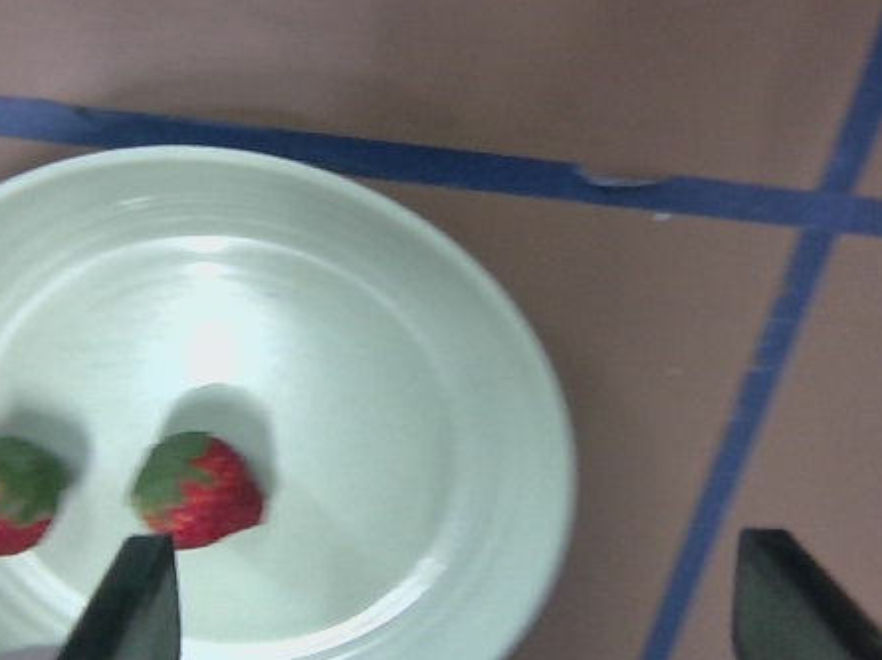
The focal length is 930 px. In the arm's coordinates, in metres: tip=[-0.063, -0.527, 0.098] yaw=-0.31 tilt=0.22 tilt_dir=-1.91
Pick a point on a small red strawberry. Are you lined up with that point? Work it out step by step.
Small red strawberry: pixel (197, 492)
Where the gripper would land: (440, 338)
Gap right in the image ≈ -0.064 m
Gap up in the image ≈ -0.037 m
Image right, in the arm's axes = (cos(yaw), sin(yaw)) = (cos(-0.31), sin(-0.31)) = (0.952, -0.305)
Image up, in the arm's axes = (-sin(yaw), cos(yaw)) = (0.305, 0.952)
Move = gap right · image right + gap up · image up = -0.064 · (0.952, -0.305) + (-0.037) · (0.305, 0.952) = (-0.072, -0.016) m
Goal = tip + move = (-0.063, -0.527) + (-0.072, -0.016) = (-0.135, -0.543) m
Distance to move = √((-0.072)² + (-0.016)²) = 0.074 m
Lined up (within 0.02 m)? 0.074 ≥ 0.02, so no
